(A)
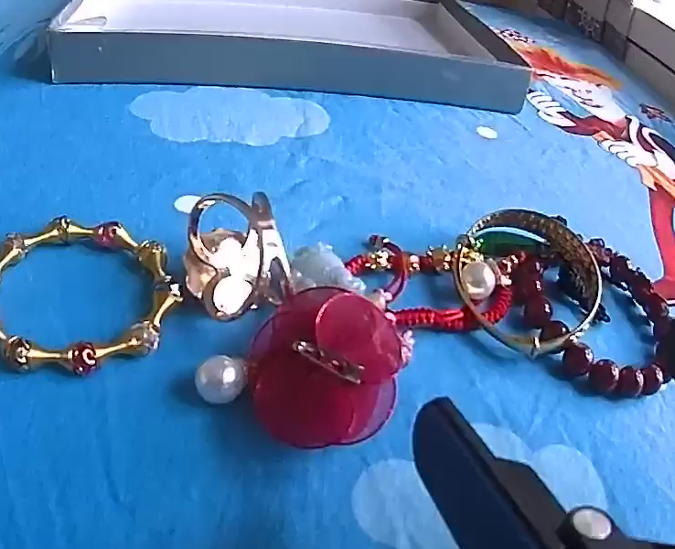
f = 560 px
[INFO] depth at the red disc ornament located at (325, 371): 14 centimetres.
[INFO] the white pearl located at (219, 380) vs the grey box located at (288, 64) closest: The white pearl.
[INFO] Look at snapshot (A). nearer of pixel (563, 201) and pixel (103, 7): Pixel (563, 201).
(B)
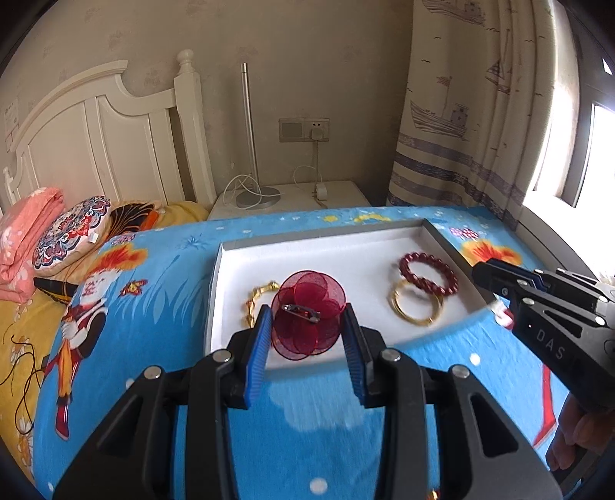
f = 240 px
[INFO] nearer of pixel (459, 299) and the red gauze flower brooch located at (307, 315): The red gauze flower brooch located at (307, 315).
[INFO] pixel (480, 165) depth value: 43 centimetres.
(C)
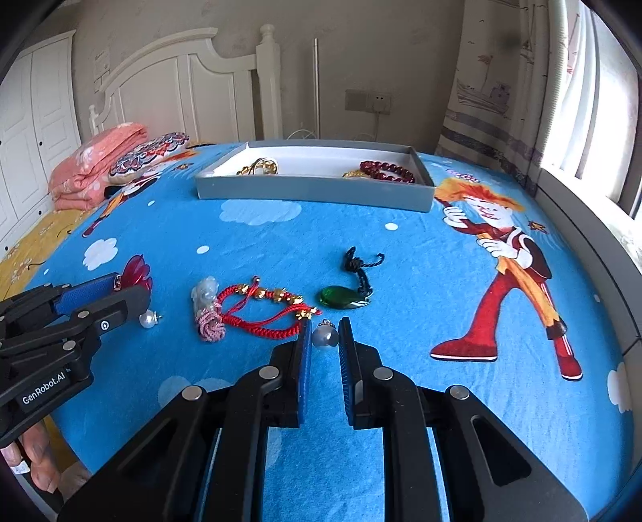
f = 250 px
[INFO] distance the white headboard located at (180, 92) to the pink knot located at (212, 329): 125 centimetres.
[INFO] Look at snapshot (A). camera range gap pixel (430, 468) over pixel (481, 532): 2 centimetres.
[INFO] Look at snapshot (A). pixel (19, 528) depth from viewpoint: 11 centimetres.
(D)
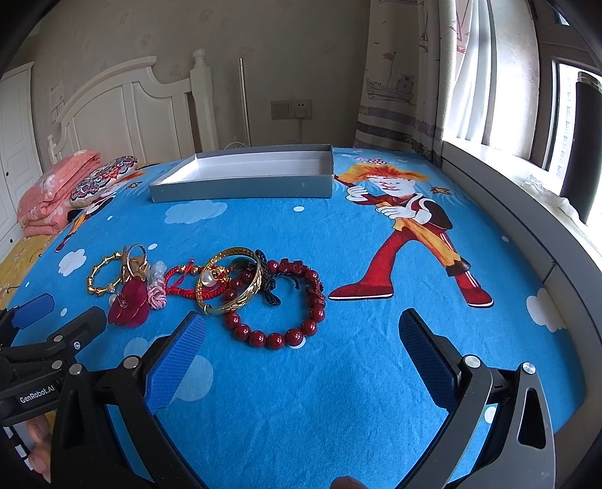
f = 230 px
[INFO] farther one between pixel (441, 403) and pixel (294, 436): Pixel (294, 436).
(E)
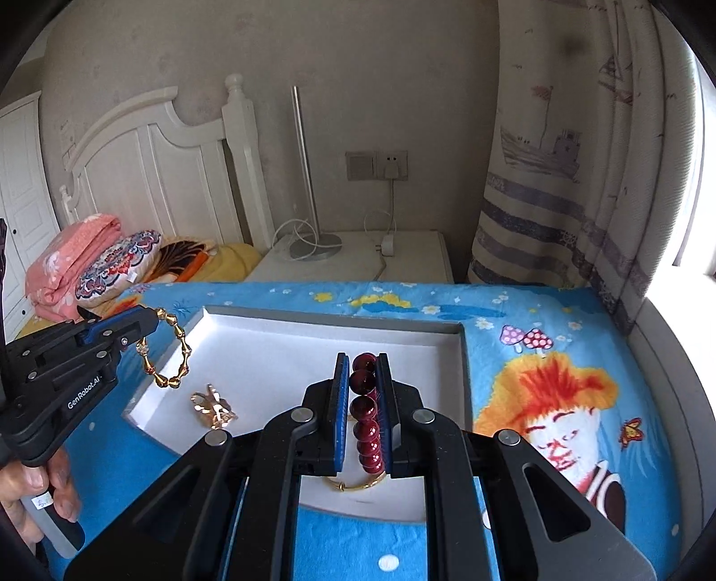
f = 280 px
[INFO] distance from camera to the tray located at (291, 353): 26 centimetres.
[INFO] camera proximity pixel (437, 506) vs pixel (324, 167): Pixel (437, 506).
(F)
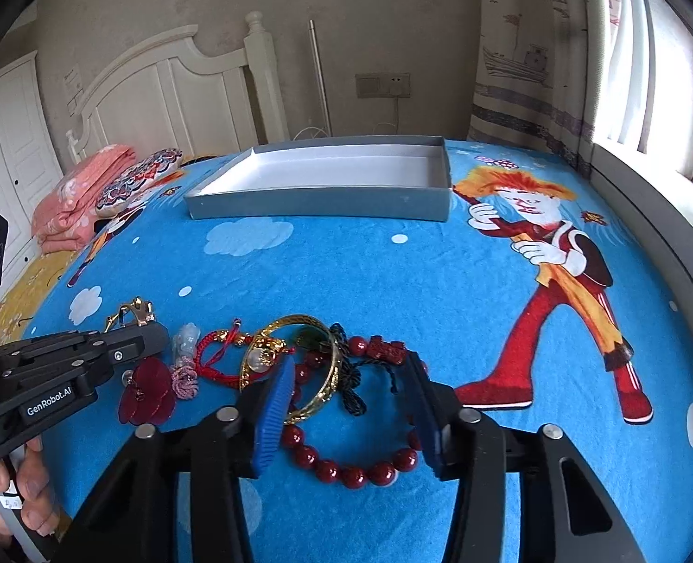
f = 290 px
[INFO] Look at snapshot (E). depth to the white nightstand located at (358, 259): 69 centimetres.
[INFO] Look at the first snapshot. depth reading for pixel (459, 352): 19 centimetres.
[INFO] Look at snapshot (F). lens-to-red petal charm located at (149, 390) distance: 12 centimetres.
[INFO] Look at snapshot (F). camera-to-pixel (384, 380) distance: 14 centimetres.
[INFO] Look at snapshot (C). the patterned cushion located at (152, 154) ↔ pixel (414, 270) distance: 91 centimetres.
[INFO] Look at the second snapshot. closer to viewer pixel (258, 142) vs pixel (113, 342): Pixel (113, 342).
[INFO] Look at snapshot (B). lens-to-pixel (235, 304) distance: 24 centimetres.
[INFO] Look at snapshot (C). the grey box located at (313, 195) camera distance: 27 centimetres.
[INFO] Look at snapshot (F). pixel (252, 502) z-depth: 10 centimetres.
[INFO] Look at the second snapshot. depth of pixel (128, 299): 24 centimetres.
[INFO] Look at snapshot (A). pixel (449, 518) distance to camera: 10 centimetres.
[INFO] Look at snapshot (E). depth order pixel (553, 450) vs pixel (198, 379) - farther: Pixel (198, 379).
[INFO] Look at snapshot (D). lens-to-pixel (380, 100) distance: 57 centimetres.
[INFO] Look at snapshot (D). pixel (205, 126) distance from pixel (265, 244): 91 centimetres.
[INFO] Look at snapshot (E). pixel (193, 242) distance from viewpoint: 81 centimetres.
